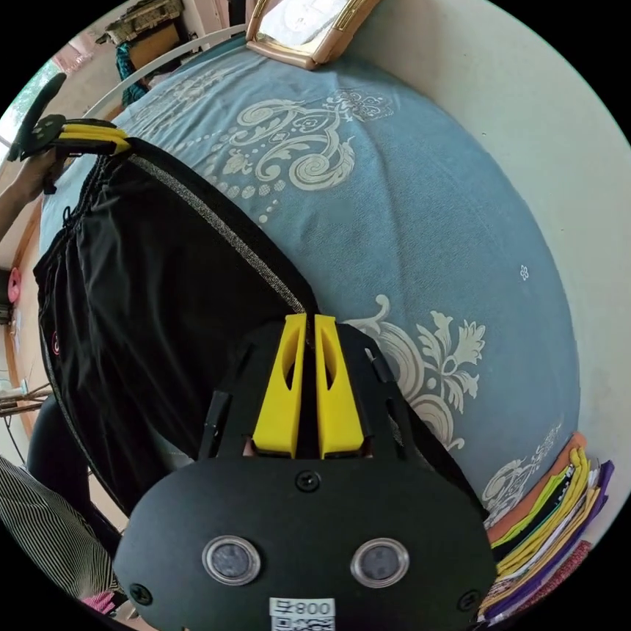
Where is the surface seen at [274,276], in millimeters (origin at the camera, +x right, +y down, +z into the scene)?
(-37, -36, 186)

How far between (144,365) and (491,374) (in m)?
0.42

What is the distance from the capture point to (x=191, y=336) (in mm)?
190

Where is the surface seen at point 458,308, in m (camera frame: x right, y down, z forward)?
(0.163, -0.009, 0.204)

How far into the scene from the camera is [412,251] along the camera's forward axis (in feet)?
0.68

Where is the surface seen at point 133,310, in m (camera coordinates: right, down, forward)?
(-0.213, -0.008, 0.185)

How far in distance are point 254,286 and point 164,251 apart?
11.9 centimetres

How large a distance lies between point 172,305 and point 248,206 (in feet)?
0.45

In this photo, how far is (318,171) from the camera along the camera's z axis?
21.3 centimetres

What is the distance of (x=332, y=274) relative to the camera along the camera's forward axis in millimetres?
206

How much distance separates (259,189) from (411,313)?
0.720ft

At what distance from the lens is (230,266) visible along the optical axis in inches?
7.44

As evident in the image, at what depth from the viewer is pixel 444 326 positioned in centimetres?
20.1

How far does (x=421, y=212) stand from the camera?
0.21 metres

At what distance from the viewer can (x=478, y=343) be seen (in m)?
0.20

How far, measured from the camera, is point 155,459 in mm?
180

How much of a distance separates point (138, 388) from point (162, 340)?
73mm

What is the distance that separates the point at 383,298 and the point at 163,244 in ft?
0.81
